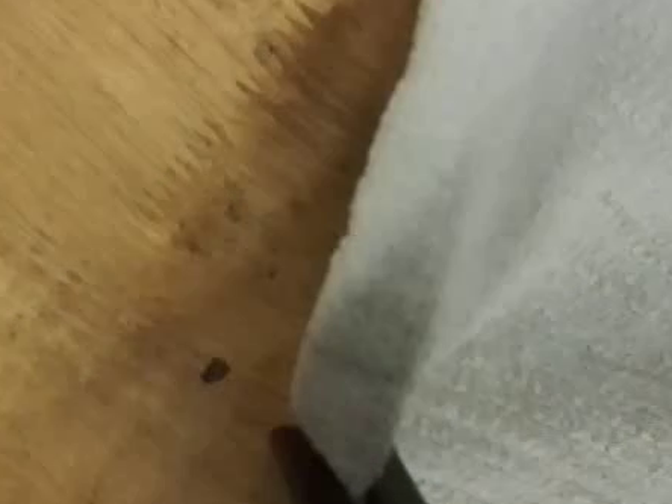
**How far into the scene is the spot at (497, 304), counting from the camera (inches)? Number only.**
9.3

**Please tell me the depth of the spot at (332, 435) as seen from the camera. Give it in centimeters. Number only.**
17.3

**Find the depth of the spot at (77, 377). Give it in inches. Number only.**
9.4

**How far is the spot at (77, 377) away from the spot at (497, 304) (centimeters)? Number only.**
9.0

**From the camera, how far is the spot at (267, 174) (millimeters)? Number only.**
234

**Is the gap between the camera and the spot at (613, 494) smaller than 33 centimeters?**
yes

